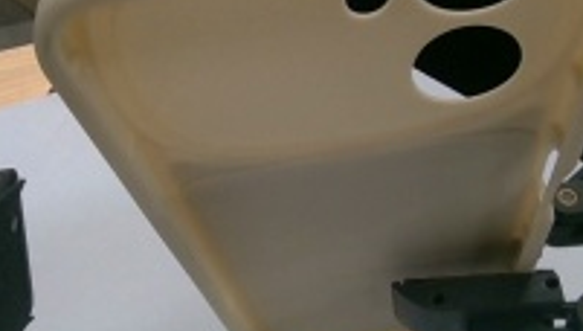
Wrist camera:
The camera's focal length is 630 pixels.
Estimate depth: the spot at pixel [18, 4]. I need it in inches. about 70.0 inches
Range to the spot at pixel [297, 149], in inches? about 4.7 inches
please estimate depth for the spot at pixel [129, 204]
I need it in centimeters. about 34.3 centimeters
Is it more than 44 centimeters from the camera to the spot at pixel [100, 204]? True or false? false
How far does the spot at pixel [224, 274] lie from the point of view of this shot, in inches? about 6.0 inches
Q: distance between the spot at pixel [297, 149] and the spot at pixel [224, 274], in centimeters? about 4.9 centimeters
